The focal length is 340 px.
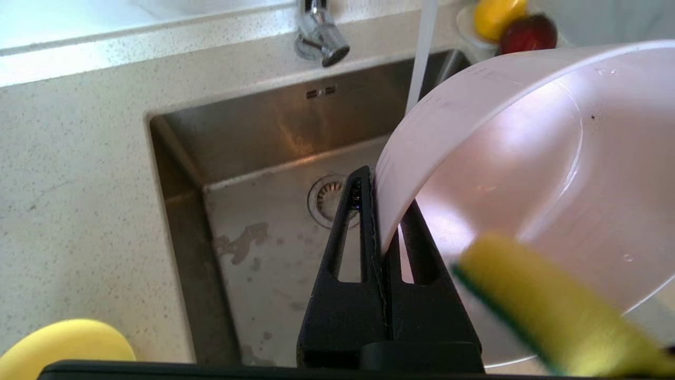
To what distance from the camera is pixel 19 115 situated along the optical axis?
41.4 cm

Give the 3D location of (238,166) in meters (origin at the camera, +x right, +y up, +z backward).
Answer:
(-0.169, 0.047, -0.581)

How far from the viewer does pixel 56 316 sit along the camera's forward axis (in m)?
0.328

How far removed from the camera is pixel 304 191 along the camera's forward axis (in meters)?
0.618

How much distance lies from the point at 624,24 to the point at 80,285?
2.391ft

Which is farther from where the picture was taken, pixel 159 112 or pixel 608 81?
pixel 159 112

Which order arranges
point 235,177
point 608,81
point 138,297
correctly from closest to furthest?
point 608,81 < point 138,297 < point 235,177

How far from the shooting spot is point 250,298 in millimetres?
532

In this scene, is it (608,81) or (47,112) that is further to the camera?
(47,112)

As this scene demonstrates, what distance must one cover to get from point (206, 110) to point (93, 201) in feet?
0.568

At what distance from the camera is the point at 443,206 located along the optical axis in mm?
169

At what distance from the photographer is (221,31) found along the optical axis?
0.482 m

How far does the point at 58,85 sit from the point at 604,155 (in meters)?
0.571

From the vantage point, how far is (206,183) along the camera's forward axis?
586 millimetres

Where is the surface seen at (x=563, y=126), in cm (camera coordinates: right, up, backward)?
(9.8, 3.0, -14.8)

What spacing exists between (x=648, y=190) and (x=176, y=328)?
377 mm

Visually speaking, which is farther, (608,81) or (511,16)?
(511,16)

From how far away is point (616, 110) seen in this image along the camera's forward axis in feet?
0.444

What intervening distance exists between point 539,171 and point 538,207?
0.067ft

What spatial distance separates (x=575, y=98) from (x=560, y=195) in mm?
48

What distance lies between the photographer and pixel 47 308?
0.331 metres

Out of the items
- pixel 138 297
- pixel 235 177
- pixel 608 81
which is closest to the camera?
pixel 608 81

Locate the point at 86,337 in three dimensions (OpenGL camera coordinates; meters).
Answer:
(-0.221, -0.126, -0.298)
